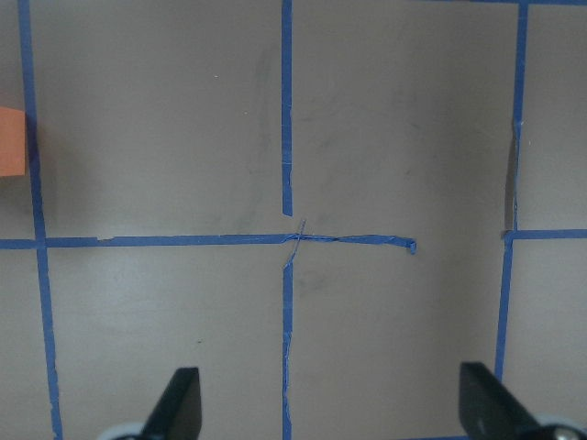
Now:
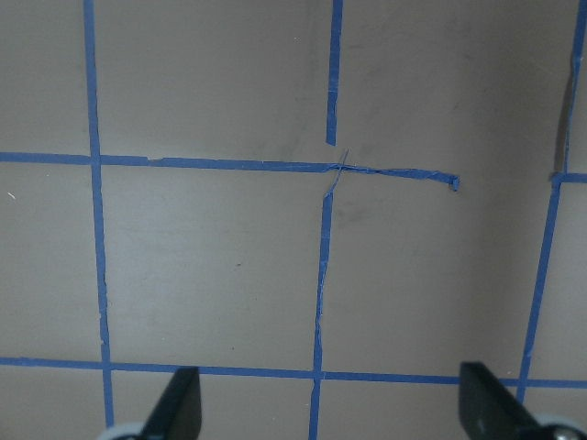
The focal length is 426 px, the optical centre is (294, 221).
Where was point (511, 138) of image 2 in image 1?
[462, 201]
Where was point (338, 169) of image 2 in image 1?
[297, 239]
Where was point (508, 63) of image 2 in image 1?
[454, 130]
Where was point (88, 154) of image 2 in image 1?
[33, 238]
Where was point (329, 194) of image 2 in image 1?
[289, 265]
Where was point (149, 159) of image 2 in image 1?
[99, 239]
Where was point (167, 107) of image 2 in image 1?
[116, 186]
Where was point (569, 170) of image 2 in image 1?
[519, 228]
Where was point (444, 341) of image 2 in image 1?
[413, 403]
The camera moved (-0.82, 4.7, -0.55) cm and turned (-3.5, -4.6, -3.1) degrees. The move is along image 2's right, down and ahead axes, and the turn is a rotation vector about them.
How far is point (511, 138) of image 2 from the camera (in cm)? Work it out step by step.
Match in image 1: (462, 201)
Lens distortion: small
With the camera's turn undone = (462, 201) rotated by (3.5, 4.6, 3.1) degrees = (505, 184)
Parallax in y = 184 - 138 = 46 px
Pixels from centre = 184 - 221 = -37 px
Depth = (focal length * move down - pixels from centre * move ahead) / parallax = (426 * 4.7 - (-37) * (-0.55)) / 46 = (2002.2 - 20.35) / 46 = 1981.85 / 46 = 43.1 cm
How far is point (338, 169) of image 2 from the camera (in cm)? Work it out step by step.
Match in image 1: (297, 239)
Lens distortion: small
With the camera's turn undone = (297, 239) rotated by (3.5, 4.6, 3.1) degrees = (331, 214)
Parallax in y = 214 - 169 = 45 px
Pixels from centre = 214 - 221 = -7 px
Depth = (focal length * move down - pixels from centre * move ahead) / parallax = (426 * 4.7 - (-7) * (-0.55)) / 45 = (2002.2 - 3.85) / 45 = 1998.35 / 45 = 44.4 cm
